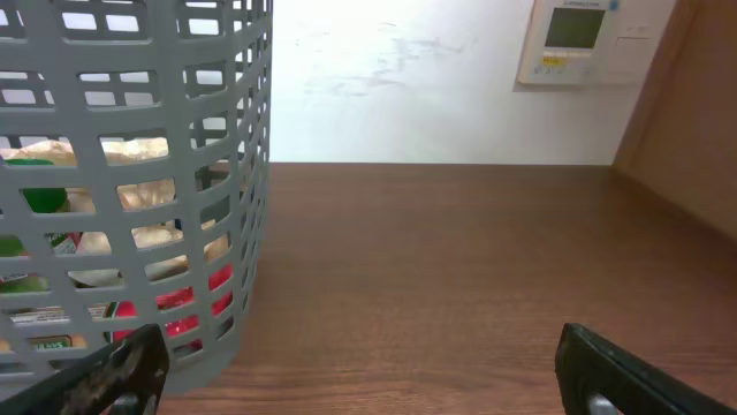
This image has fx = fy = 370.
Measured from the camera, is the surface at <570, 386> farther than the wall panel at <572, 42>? no
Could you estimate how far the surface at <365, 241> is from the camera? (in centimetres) roughly 42.6 centimetres
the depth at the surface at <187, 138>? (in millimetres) roughly 157 millimetres
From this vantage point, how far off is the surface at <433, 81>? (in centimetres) roughly 56.4 centimetres
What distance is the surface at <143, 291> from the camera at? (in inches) roughly 7.4 inches
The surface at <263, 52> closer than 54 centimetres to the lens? yes
